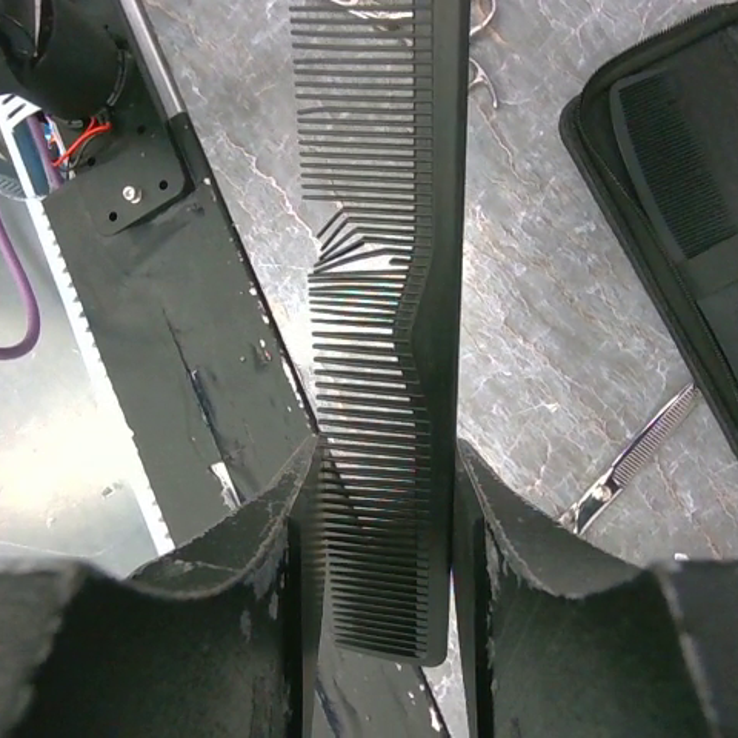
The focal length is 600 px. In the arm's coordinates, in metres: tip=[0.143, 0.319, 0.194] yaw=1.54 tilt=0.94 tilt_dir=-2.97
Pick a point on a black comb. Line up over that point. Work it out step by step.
Black comb: pixel (378, 85)
Going straight down, the gripper lands at: (390, 454)
Error right in the image ≈ 0.012 m
Error up in the image ≈ 0.065 m
Image right, in the arm's axes = (cos(yaw), sin(yaw)) = (cos(1.54), sin(1.54)) = (0.031, 1.000)
Image up, in the arm's axes = (-sin(yaw), cos(yaw)) = (-1.000, 0.031)
Move = error right × image right + error up × image up = 0.012 × (0.031, 1.000) + 0.065 × (-1.000, 0.031) = (-0.065, 0.014) m
Target = tip + move = (0.143, 0.319) + (-0.065, 0.014) = (0.078, 0.333) m
Length of the move = √((-0.065)² + 0.014²) = 0.066 m
Lined up before the move (within 0.02 m)? 0.066 ≥ 0.02, so no
